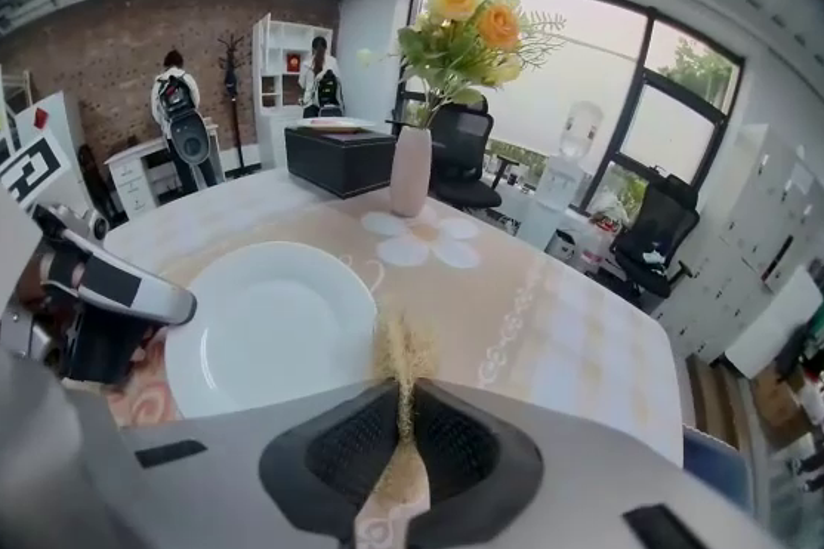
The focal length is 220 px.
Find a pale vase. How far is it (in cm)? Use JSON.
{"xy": [413, 147], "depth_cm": 27.4}
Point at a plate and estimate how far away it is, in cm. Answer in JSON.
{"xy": [278, 327], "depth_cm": 14.8}
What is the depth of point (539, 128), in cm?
181.2
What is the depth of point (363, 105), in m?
2.558
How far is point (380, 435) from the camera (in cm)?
8.5
